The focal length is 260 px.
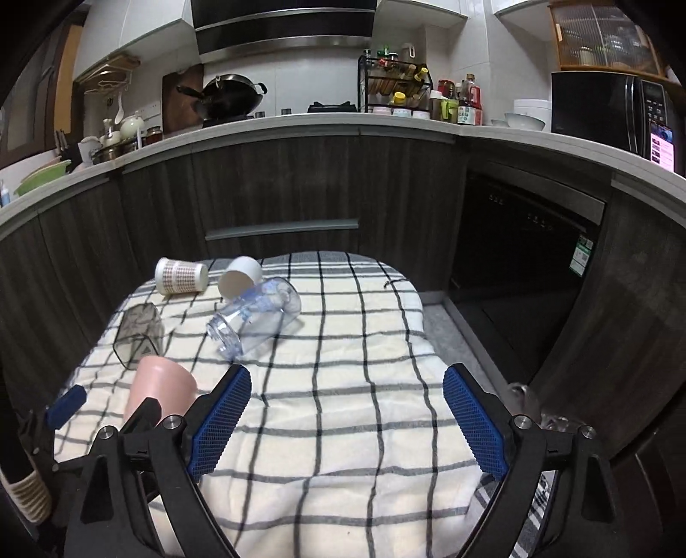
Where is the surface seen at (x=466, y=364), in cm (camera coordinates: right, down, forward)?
(44.8, 25.8, 90.3)

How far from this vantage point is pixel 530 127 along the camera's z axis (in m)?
0.566

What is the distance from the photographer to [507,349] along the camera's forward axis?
70.9cm

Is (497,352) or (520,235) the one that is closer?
(520,235)

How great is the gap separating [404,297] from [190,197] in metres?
0.845

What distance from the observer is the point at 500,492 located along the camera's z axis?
0.141ft

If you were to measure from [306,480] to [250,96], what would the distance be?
1.217 meters

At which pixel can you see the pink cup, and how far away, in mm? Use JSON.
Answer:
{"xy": [161, 392], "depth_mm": 185}

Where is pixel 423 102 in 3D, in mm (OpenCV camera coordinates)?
(370, -928, 987)

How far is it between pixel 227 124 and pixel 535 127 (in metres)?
1.002

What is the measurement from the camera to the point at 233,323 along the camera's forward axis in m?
0.292

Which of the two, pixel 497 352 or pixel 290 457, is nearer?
pixel 290 457

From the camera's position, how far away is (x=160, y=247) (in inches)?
34.60

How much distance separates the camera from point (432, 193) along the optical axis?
2.977 feet

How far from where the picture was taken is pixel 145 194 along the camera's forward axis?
74.8cm

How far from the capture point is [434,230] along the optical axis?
0.993 metres

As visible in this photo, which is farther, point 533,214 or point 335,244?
point 335,244

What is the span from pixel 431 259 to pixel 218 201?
34.11 inches
